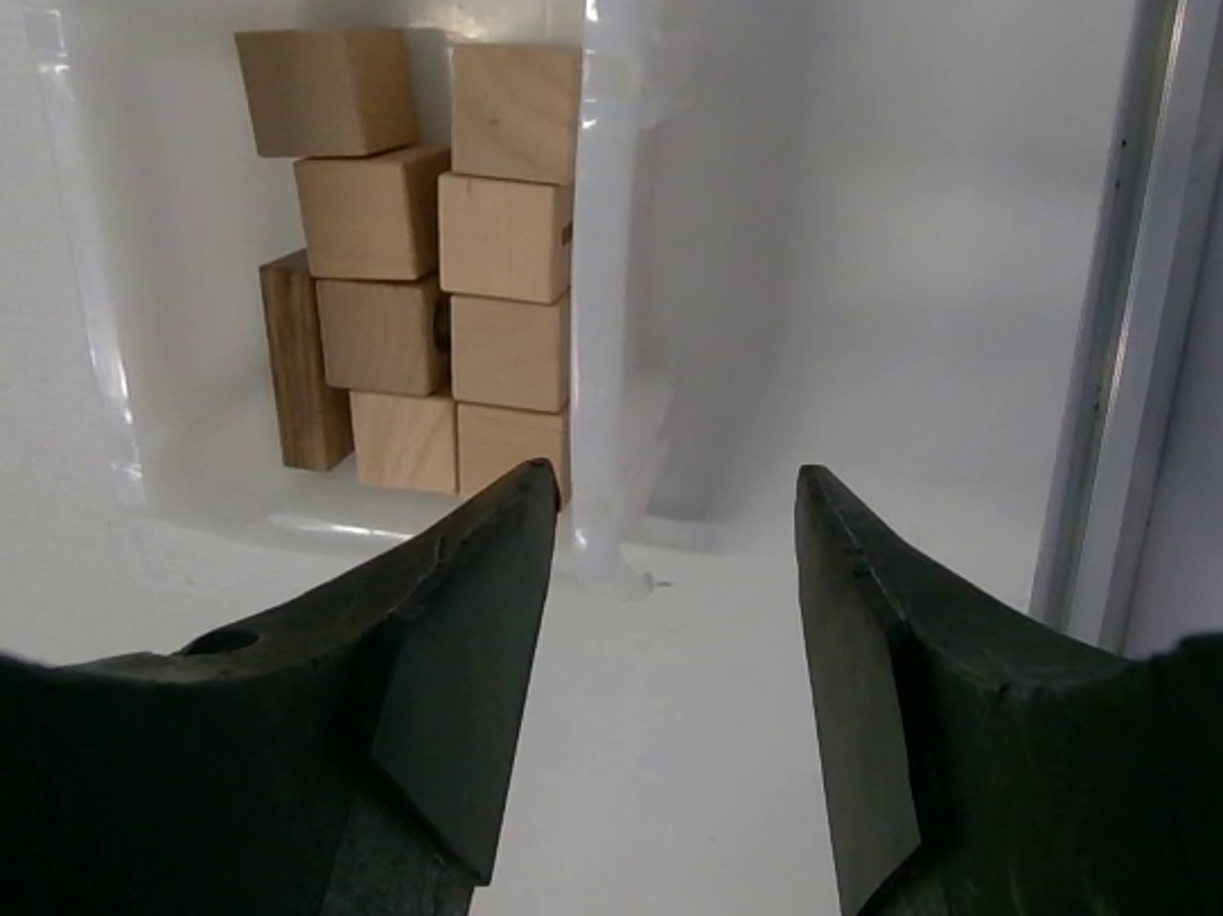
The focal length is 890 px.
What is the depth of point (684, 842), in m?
0.325
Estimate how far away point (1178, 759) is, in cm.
3.3
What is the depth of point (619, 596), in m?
0.286
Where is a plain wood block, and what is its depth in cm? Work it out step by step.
Location: (328, 91)
Edge pixels: (246, 95), (411, 89)
Size in the image = √((411 − 246)² + (95 − 89)²) = 165 px
Real size ≈ 3.9 cm
Distance = focal length × real size / size in the image = 890 × 3.9 / 165 = 21.0 cm
